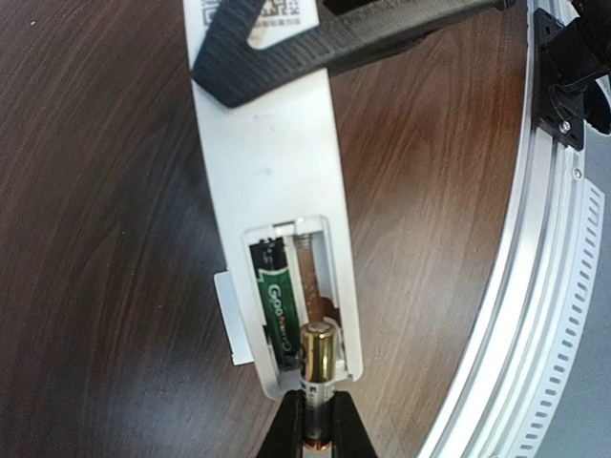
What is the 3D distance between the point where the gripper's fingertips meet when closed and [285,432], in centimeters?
2.7

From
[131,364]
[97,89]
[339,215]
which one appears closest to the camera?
[339,215]

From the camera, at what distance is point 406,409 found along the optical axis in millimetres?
202

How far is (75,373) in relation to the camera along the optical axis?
0.185 metres

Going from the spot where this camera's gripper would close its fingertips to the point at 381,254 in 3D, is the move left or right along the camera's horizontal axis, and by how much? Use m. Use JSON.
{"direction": "right", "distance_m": 0.045}

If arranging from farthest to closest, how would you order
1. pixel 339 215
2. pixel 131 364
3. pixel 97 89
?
pixel 97 89
pixel 131 364
pixel 339 215

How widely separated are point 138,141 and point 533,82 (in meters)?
0.370

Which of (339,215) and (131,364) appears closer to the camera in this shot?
(339,215)

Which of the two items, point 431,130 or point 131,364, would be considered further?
point 431,130

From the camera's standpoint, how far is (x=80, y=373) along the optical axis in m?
0.185

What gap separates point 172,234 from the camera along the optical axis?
20.5 centimetres

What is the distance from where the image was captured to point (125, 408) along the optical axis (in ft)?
0.609

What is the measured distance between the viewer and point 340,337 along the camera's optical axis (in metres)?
0.098

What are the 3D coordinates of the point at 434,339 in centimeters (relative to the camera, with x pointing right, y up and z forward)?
(8.6, -7.1, 21.0)

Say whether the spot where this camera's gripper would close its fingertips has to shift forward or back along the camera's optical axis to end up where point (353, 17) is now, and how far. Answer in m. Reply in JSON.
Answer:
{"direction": "back", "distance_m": 0.030}

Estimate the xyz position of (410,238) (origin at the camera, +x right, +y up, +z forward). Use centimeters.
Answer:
(6.8, 0.1, 21.8)

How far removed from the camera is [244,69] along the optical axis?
66 millimetres

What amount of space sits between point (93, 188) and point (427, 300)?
0.261 meters

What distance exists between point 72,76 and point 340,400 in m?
0.329

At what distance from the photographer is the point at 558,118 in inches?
9.19

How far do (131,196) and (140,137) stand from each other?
46 mm

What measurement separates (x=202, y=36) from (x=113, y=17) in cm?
29.0

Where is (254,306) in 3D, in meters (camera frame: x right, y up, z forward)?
(-0.017, -0.019, 0.088)

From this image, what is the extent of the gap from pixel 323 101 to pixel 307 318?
0.204 feet

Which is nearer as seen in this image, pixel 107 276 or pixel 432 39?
pixel 107 276

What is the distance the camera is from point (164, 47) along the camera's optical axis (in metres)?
0.222

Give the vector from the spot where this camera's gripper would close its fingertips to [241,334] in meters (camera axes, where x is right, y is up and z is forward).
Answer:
(-0.048, -0.009, 0.106)
